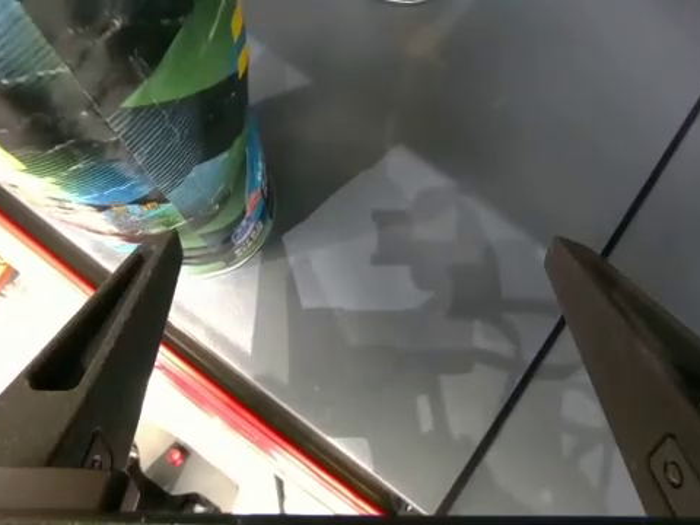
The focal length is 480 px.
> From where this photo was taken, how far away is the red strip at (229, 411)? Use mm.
202
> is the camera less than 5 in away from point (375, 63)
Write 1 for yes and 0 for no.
0
